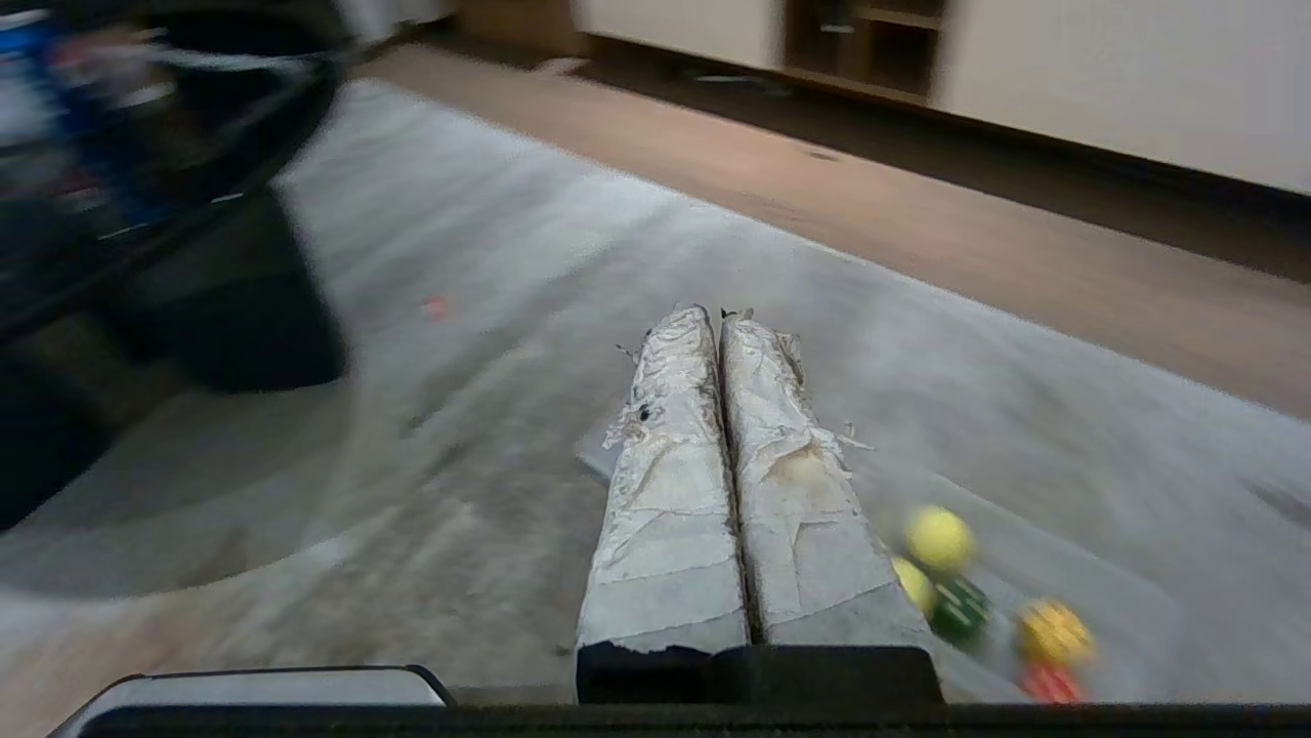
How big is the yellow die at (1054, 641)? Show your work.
Physical size ≈ 5.7 cm
Endpoints: (1051, 663), (1061, 603)
Size in pixels = √((1061 − 1051)² + (663 − 603)²) = 61 px
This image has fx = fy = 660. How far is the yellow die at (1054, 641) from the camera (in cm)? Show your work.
Distance = focal length × physical size / size in pixels = 660 × 5.7 / 61 = 61.7 cm
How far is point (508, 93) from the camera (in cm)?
175.1
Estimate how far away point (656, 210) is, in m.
1.289
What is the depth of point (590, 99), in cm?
167.2
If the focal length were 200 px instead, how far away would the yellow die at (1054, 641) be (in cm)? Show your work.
Distance = focal length × physical size / size in pixels = 200 × 5.7 / 61 = 18.7 cm
